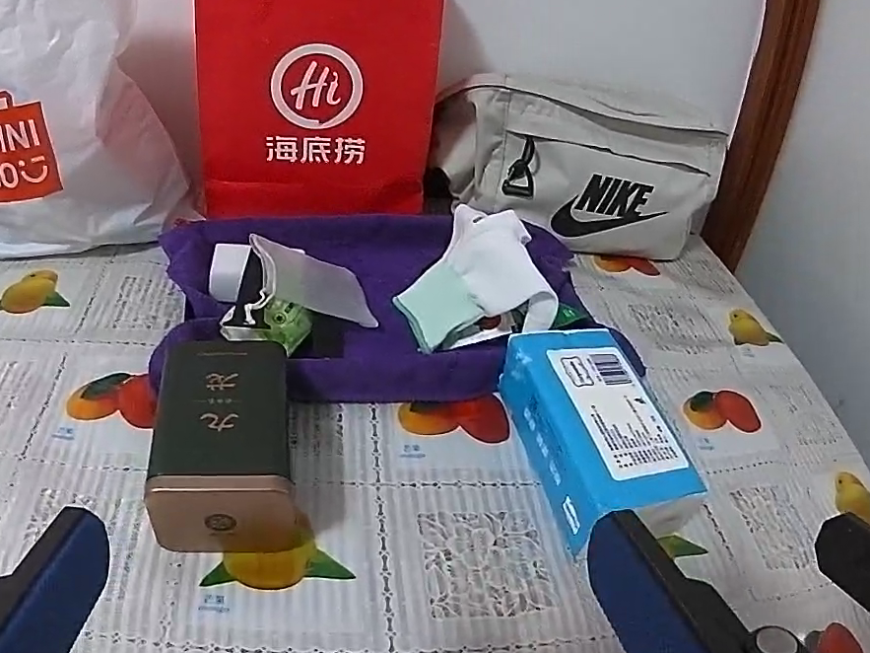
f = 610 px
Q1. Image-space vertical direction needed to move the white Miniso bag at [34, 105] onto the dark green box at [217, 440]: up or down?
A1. Down

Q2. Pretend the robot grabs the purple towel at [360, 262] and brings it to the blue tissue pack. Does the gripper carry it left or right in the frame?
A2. Right

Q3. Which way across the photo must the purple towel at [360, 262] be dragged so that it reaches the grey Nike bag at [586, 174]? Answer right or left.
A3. Right

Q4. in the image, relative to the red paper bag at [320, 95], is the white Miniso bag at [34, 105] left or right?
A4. Left

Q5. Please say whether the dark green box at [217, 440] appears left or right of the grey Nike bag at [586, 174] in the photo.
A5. Left

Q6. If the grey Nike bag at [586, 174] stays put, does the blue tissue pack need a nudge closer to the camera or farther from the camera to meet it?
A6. Farther

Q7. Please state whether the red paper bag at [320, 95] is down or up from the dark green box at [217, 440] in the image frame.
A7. Up

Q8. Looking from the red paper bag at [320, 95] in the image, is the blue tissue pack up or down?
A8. Down

